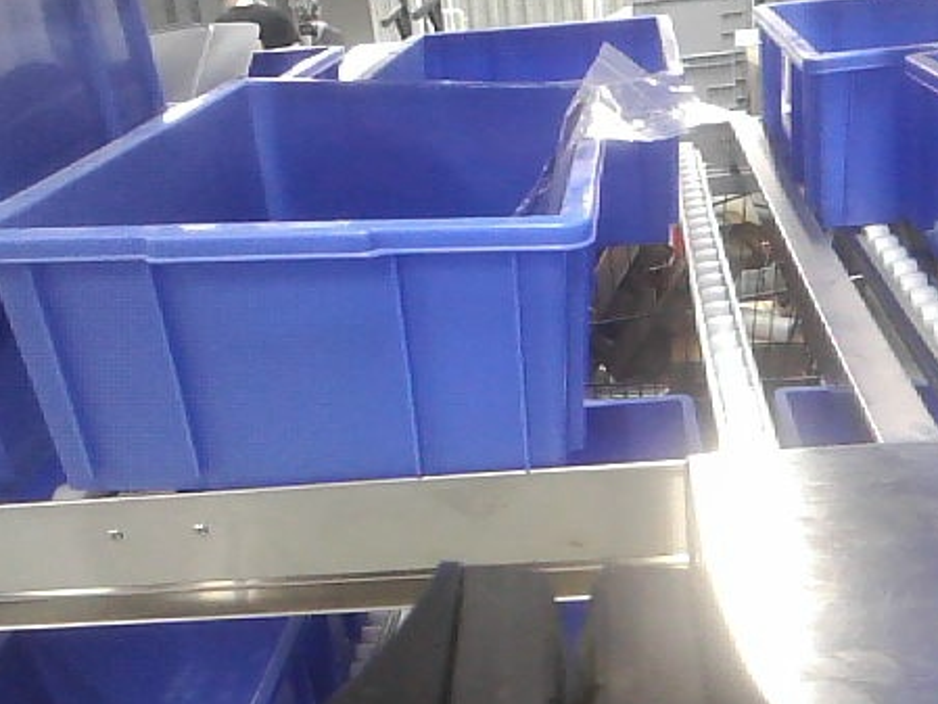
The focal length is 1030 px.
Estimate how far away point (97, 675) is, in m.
1.14
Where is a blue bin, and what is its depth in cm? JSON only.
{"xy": [258, 299], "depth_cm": 56.6}
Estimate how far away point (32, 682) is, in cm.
109.7
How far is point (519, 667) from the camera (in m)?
0.10
